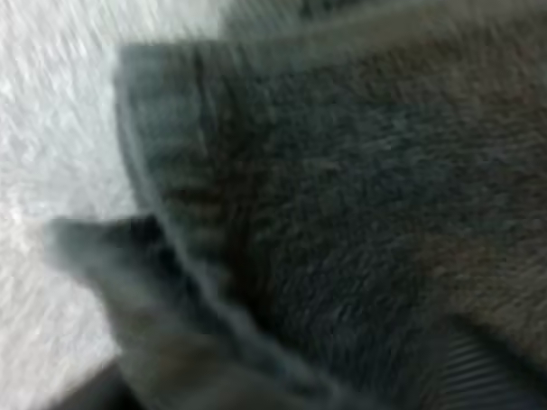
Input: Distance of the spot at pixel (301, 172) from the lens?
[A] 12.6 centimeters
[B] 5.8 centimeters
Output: [A] 12.6 centimeters
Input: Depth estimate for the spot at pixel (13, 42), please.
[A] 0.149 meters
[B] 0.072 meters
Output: [A] 0.149 meters
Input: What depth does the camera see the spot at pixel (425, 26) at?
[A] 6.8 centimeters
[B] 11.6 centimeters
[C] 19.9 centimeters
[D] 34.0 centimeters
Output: [B] 11.6 centimeters
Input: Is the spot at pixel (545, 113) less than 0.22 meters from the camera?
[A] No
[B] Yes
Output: [B] Yes
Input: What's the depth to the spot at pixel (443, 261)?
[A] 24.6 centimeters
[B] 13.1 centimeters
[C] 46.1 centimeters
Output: [B] 13.1 centimeters
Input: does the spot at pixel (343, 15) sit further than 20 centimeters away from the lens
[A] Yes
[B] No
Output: [B] No
